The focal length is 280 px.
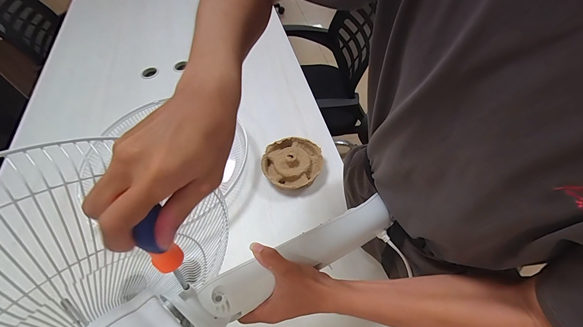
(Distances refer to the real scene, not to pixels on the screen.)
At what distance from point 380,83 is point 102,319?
40.2 cm

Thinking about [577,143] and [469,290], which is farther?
[469,290]

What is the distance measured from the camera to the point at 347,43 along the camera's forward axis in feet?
3.806

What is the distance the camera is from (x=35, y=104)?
118.2cm

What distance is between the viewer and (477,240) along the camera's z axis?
0.286m

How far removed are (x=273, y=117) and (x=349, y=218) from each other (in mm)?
634

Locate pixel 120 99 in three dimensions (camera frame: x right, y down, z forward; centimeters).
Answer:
(-93.0, -35.1, 151.3)

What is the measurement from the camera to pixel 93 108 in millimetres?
1428

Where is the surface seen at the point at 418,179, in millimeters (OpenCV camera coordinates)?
(156, 19, 341)

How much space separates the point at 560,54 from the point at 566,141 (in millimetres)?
56

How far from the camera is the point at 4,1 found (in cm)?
122.2

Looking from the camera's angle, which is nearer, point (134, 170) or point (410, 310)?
point (134, 170)

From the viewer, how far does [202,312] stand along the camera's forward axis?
1.064ft

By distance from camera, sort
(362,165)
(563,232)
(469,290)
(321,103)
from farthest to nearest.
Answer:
(321,103) → (362,165) → (469,290) → (563,232)

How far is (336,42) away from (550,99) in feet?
3.849

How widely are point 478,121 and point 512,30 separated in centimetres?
7.2

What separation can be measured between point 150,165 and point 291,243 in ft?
0.793

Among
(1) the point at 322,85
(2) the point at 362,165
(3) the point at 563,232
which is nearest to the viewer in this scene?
(3) the point at 563,232

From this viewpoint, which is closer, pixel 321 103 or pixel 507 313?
pixel 507 313

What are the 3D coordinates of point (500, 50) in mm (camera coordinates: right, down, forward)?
(149, -81, 199)

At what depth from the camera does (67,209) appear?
0.726ft

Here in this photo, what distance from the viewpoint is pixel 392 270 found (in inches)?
20.66

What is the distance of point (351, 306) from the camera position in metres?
0.341
